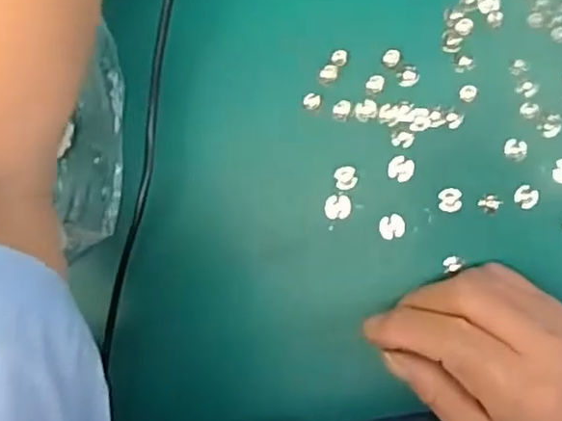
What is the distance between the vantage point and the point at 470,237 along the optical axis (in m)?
0.311

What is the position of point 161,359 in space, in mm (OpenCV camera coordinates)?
(-54, 73, 347)

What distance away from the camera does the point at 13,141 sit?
0.875 feet

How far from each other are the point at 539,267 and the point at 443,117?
88 mm

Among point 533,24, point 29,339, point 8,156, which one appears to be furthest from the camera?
point 533,24

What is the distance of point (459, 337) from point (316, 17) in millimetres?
192

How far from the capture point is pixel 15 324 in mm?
233

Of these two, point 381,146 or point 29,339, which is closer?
point 29,339

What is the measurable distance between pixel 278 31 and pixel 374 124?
0.240 ft

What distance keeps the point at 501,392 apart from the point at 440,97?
0.482 feet

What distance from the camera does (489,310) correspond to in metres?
0.251

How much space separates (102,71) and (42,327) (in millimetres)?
149

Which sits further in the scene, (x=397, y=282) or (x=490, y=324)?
(x=397, y=282)

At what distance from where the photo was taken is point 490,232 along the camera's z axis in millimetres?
309

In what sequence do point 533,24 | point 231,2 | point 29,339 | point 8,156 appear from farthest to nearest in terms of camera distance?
point 231,2, point 533,24, point 8,156, point 29,339

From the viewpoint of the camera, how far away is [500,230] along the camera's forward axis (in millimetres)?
307

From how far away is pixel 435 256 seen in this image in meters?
0.316

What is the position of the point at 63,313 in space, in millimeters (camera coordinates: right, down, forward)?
(-71, 36, 254)

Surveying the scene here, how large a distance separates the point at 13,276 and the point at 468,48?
213 millimetres

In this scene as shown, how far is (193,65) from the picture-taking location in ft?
1.119

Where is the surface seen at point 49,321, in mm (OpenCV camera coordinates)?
(-73, 37, 246)

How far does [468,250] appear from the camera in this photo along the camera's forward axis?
0.312 m
